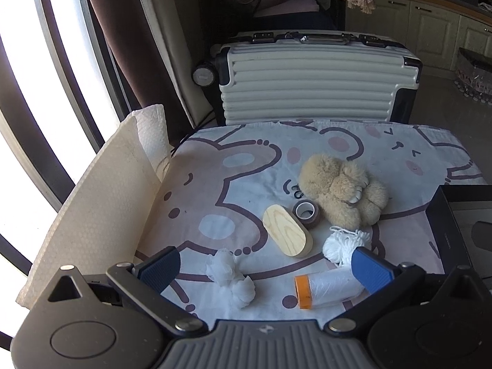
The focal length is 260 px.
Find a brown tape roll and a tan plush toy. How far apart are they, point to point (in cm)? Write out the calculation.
Brown tape roll: pixel (306, 211), depth ≈ 41.3 cm
Tan plush toy: pixel (343, 191), depth ≈ 37.4 cm
Offset across the image ≈ 5.9 cm
Depth offset = 41.3 - 37.4 = 3.9 cm
Straight-line distance = √(offset across the image² + depth offset²) = √(5.9² + 3.9²) = 7.1 cm
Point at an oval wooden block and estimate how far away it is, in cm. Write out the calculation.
Pixel: (287, 232)
Edge pixels: (274, 241), (300, 221)
Span in pixels = √((300 - 274)² + (241 - 221)²) = 33 px
Actual span ≈ 4.8 cm
Depth = focal length · actual span / span in pixels = 260 · 4.8 / 33 = 37.8 cm
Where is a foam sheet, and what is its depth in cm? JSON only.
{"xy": [93, 206], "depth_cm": 33.0}
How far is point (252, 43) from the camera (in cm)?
52.9
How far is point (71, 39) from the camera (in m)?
0.34
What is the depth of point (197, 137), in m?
0.60
